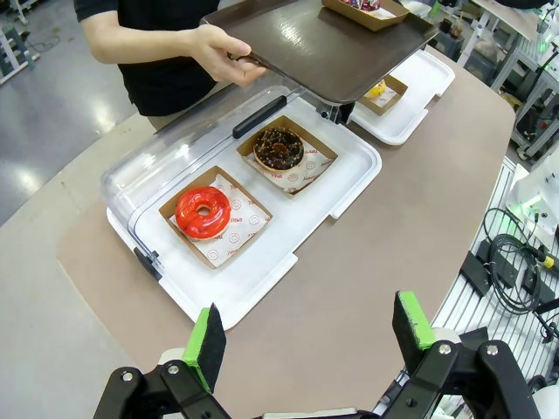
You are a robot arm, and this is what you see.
viewer distance to the red donut at (x=203, y=211) (inches): 19.9
point (x=169, y=254) distance from viewpoint (inches): 19.3
depth reading for point (x=37, y=27) (inches): 88.1
